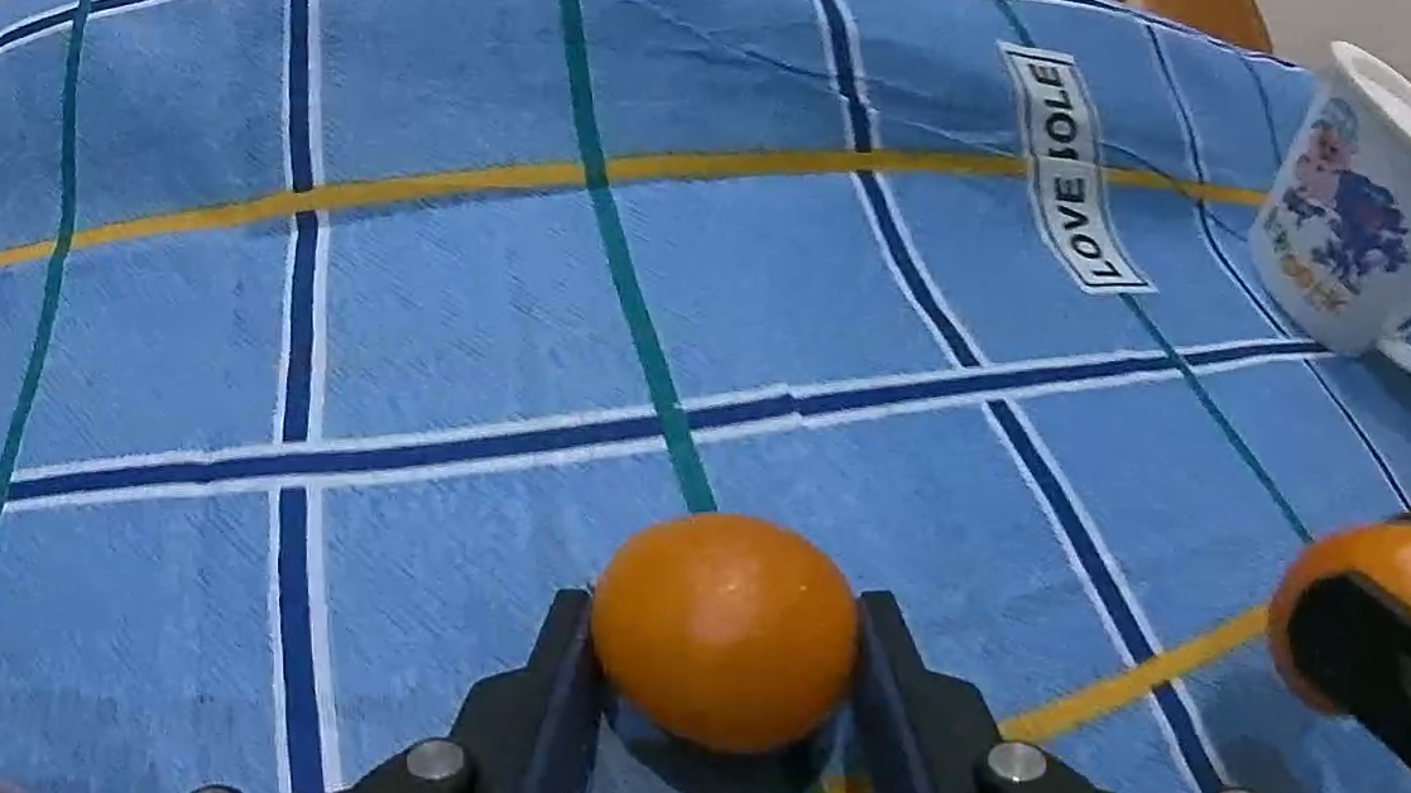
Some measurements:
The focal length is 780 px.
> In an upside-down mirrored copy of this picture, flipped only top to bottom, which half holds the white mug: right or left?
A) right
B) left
A)
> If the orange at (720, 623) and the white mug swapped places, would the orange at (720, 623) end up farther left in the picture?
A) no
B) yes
A)
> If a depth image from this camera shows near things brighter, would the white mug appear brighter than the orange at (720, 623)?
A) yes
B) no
B)
